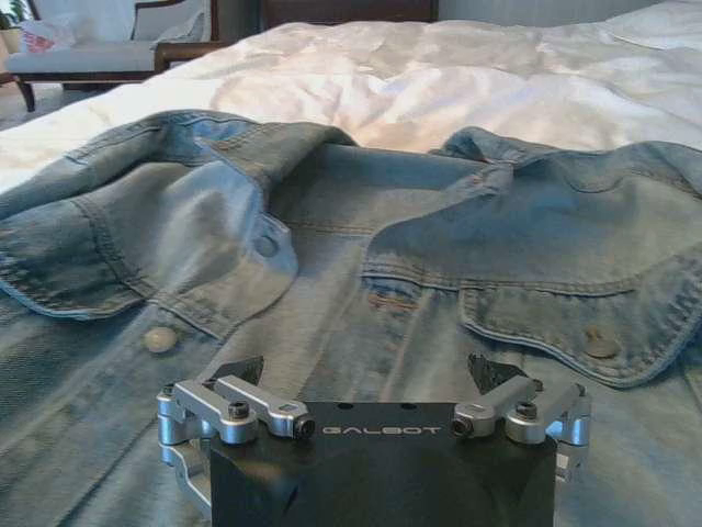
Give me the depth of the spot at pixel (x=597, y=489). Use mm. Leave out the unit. 180
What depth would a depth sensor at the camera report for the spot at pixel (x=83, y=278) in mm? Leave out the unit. 306
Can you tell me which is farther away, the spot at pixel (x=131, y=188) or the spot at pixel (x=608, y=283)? spot at pixel (x=131, y=188)
